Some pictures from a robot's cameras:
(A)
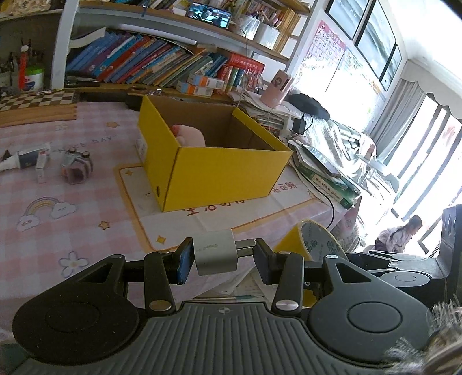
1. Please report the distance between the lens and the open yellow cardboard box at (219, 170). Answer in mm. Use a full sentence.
The camera's distance to the open yellow cardboard box at (219, 170) comes out to 322 millimeters.
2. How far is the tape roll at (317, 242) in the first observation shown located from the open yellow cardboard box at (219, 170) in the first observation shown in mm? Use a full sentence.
As the crow flies, the tape roll at (317, 242) in the first observation shown to the open yellow cardboard box at (219, 170) in the first observation shown is 174 millimeters.
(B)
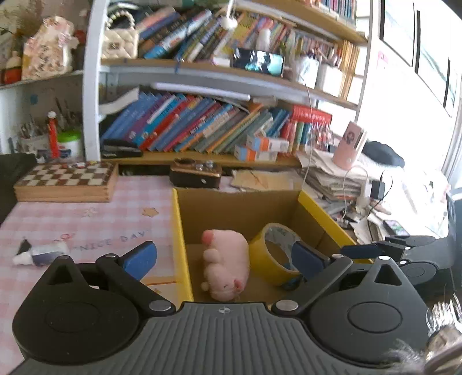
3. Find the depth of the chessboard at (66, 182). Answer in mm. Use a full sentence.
Judging by eye, the chessboard at (66, 182) is 411 millimeters from the camera.
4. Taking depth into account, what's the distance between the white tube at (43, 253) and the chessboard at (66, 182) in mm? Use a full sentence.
The segment joining the white tube at (43, 253) and the chessboard at (66, 182) has a length of 218 millimeters.
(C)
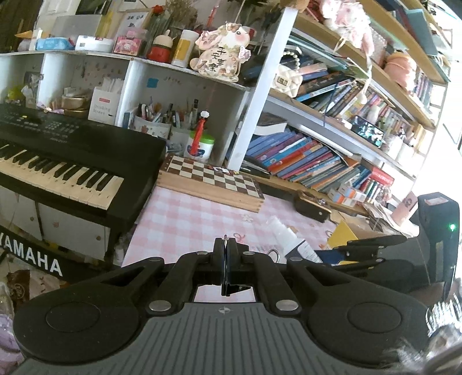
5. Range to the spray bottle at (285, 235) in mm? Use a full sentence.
The distance from the camera to the spray bottle at (285, 235) is 249 millimeters.
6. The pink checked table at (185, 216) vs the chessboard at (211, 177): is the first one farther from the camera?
No
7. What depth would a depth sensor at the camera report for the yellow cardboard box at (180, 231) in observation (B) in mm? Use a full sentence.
Relative to the camera, the yellow cardboard box at (180, 231) in observation (B) sits at a depth of 241 millimeters.
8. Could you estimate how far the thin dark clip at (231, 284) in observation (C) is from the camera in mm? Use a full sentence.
The estimated depth of the thin dark clip at (231, 284) in observation (C) from the camera is 97 millimeters.
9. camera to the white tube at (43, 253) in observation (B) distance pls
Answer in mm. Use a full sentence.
The camera is separated from the white tube at (43, 253) in observation (B) by 249 millimeters.
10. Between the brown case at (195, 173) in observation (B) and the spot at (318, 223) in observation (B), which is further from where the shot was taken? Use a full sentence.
Of the spot at (318, 223) in observation (B) and the brown case at (195, 173) in observation (B), the one sitting further away is the brown case at (195, 173) in observation (B).
